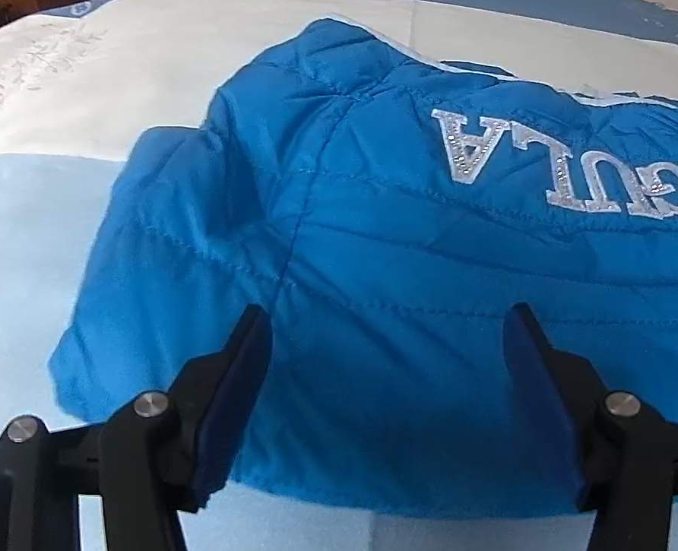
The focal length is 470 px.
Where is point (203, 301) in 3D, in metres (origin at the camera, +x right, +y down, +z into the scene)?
(-0.043, 0.009, 0.144)

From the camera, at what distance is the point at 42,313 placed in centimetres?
21.3

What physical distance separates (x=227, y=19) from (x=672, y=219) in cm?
45.4

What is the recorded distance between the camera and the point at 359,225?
6.84 inches

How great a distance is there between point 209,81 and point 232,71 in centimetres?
2.4

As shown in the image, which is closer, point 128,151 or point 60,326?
point 60,326

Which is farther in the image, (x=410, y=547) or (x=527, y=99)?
(x=527, y=99)

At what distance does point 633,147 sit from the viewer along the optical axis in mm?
219

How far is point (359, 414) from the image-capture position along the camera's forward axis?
131mm

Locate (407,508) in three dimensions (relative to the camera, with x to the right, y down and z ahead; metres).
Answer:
(0.019, 0.072, 0.127)

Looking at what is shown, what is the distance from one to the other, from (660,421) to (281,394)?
0.328 feet

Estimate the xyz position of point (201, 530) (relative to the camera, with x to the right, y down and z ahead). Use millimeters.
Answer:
(-52, 97, 149)

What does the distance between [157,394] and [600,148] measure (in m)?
0.239

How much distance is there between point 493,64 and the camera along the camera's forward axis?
37.1cm

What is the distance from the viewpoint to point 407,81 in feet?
0.783

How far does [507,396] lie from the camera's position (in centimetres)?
13.1

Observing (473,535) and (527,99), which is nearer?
(473,535)

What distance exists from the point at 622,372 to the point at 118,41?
522 mm

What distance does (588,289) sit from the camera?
156 mm

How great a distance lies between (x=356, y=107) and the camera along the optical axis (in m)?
0.216

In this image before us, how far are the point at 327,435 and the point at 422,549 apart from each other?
0.065m

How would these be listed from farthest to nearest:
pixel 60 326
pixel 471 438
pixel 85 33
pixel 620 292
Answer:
pixel 85 33 → pixel 60 326 → pixel 620 292 → pixel 471 438

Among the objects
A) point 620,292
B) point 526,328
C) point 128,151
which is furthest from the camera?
point 128,151
